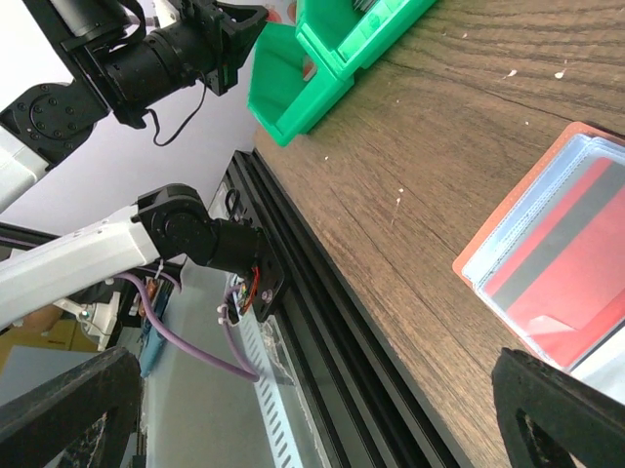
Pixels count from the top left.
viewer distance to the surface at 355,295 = 324 mm
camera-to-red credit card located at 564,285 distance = 176 mm
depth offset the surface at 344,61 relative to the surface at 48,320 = -945 mm
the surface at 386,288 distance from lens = 292 mm
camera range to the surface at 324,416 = 306 mm
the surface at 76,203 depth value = 699 mm
